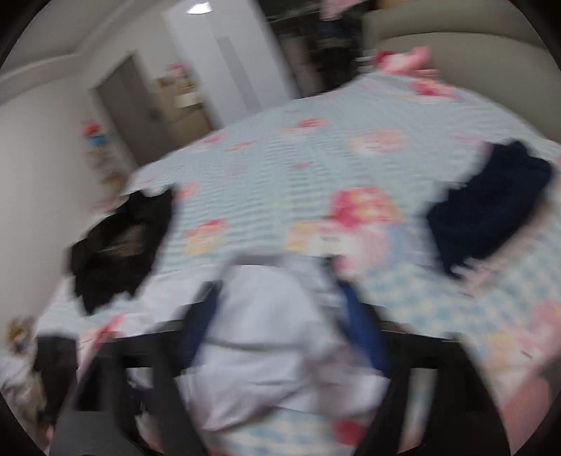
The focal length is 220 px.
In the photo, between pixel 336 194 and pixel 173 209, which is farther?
pixel 173 209

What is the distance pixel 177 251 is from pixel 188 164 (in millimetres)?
695

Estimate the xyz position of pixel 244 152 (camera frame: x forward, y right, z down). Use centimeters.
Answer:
(82.8, -13.8, -31.0)

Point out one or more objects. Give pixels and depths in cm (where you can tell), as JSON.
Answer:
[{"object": "bed", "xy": [280, 168], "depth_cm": 58.9}, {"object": "grey headboard", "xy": [455, 38]}, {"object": "dark navy garment", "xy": [491, 210]}, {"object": "black garment", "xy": [116, 245], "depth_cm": 51.9}]

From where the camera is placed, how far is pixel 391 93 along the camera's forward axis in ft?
1.91

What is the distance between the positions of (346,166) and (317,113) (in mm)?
523

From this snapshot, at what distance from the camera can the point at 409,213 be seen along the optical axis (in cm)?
31.2

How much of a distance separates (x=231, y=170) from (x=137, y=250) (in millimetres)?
409

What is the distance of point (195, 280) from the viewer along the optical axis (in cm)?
36.6

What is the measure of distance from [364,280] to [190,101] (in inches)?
85.48

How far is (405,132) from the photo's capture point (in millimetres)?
448

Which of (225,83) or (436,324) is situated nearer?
(436,324)

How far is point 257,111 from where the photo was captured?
1.81m

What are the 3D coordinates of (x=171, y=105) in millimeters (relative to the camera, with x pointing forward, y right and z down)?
(1746, -1082, -1251)

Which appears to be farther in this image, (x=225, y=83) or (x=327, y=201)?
(x=225, y=83)

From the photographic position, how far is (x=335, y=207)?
384 millimetres

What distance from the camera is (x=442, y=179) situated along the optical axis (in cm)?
31.6

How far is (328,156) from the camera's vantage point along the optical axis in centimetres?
54.4
